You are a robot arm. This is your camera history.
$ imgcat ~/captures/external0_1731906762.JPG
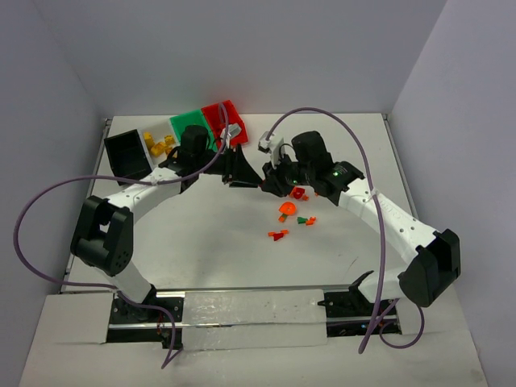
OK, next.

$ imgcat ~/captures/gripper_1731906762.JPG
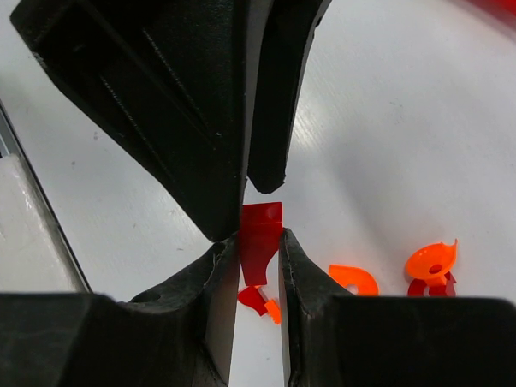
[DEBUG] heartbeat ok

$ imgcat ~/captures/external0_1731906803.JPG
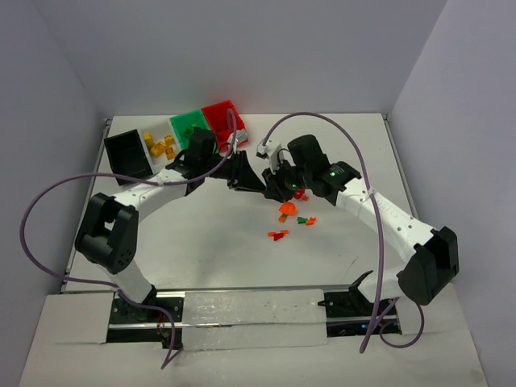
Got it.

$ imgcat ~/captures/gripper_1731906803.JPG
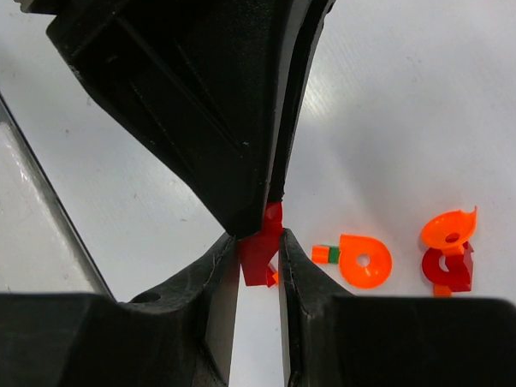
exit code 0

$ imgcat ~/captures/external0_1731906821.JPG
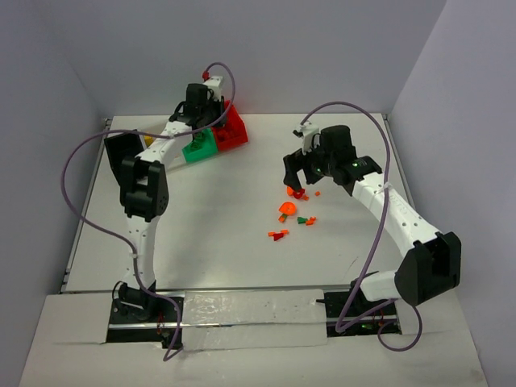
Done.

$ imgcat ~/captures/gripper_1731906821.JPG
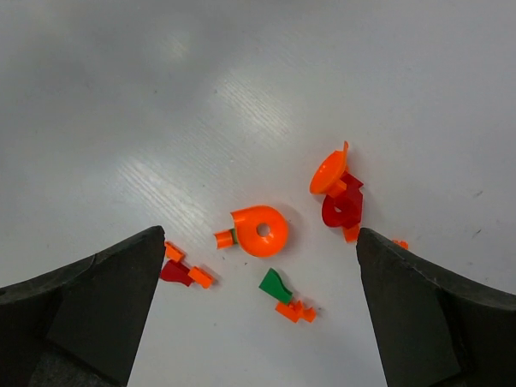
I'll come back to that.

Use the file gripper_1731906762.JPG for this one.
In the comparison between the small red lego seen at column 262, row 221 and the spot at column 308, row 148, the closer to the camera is the small red lego seen at column 262, row 221.
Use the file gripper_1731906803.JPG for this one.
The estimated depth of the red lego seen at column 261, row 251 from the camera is eleven centimetres.
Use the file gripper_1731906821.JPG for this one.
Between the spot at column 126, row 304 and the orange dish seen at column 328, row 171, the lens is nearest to the spot at column 126, row 304.
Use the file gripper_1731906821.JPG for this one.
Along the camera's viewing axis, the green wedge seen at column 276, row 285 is thirty-two centimetres out.
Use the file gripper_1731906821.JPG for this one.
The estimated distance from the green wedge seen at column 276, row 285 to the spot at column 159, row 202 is fifteen centimetres.
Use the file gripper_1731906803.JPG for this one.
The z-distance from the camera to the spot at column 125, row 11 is eight centimetres.
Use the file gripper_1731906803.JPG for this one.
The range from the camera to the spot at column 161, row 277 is thirty-six centimetres.
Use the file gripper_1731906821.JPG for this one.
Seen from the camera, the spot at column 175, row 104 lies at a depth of thirty-five centimetres.
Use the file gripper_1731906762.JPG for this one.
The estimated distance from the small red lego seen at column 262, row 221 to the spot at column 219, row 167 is four centimetres.
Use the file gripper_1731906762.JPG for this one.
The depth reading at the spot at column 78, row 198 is thirty-nine centimetres.
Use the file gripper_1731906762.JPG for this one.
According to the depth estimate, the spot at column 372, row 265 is thirty-four centimetres from the camera.
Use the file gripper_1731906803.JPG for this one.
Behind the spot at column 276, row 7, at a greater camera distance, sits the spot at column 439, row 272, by twenty-one centimetres.
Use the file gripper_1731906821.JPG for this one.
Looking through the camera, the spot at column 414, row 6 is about thirty-one centimetres away.
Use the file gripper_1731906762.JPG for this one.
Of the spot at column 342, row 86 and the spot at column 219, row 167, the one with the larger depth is the spot at column 342, row 86.
